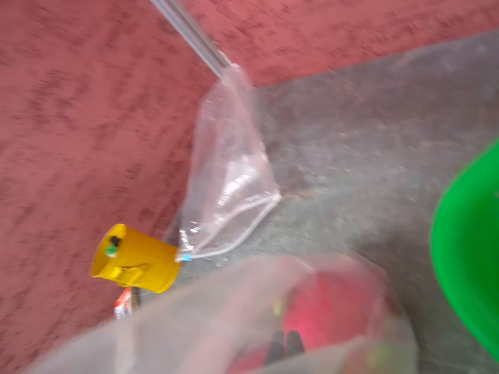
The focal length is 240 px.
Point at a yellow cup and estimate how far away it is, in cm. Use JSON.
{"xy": [137, 258], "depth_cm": 41.8}
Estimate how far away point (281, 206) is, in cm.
38.7
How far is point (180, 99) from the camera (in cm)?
61.6
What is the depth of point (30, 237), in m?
0.476
